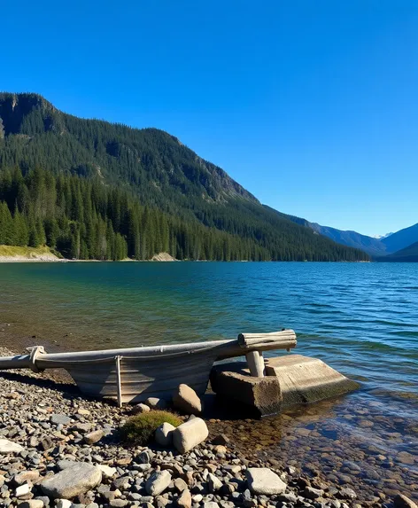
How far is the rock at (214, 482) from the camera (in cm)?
685.9
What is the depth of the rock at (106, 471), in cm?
708.4
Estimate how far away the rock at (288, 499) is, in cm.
668.0
